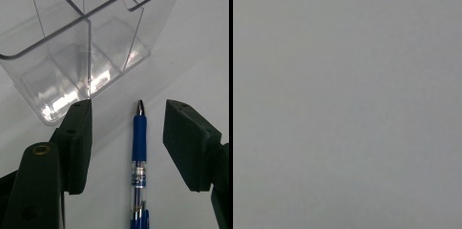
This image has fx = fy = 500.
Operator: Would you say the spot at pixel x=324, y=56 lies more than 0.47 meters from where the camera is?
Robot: No.
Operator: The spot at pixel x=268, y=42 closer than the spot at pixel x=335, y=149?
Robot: No.
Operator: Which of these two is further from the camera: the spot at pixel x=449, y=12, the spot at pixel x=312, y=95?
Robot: The spot at pixel x=449, y=12.
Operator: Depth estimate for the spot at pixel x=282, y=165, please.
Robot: 0.189 meters.
